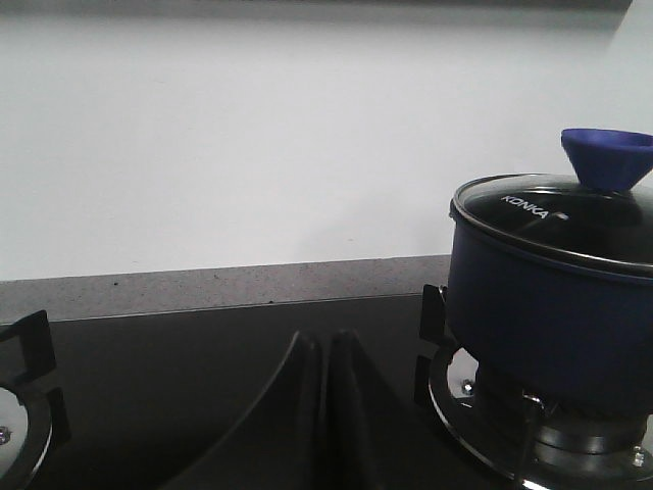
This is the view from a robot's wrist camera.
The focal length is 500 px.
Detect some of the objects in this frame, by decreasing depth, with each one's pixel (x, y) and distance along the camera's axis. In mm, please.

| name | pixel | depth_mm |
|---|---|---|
| dark blue cooking pot | [550, 284] | 254 |
| black gas stove | [368, 393] | 77 |

